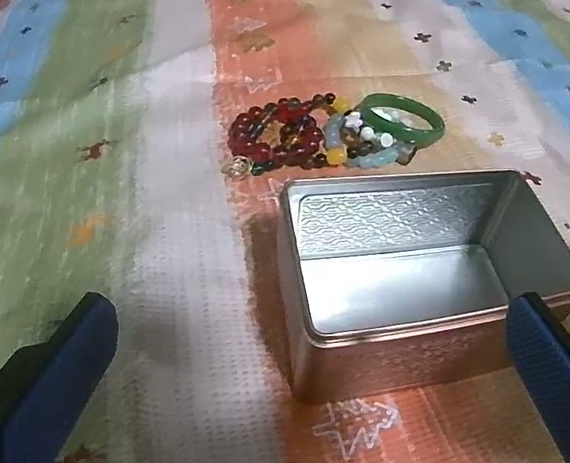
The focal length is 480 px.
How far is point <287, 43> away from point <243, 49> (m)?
0.049 metres or so.
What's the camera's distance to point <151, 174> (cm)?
33.7 centimetres, roughly.
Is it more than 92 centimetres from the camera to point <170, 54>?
No.
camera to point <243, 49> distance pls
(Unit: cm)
I'd say 44.5 centimetres.
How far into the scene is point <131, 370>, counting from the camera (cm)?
Roughly 23.6 centimetres.
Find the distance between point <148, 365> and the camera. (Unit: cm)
Somewhere near 24.0 centimetres.
